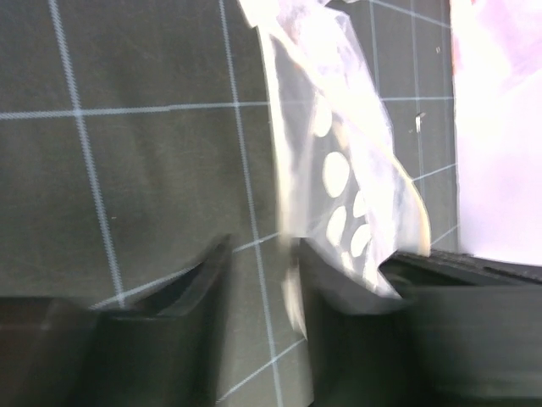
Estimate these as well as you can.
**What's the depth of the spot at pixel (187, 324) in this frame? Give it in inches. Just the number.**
2.7

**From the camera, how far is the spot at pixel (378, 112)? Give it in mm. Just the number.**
379

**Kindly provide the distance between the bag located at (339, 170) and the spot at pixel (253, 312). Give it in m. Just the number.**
0.154

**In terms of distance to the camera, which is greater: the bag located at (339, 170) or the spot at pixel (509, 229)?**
spot at pixel (509, 229)

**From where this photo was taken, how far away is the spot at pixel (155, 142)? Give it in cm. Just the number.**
20.9

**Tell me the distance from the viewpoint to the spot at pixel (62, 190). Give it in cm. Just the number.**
17.6

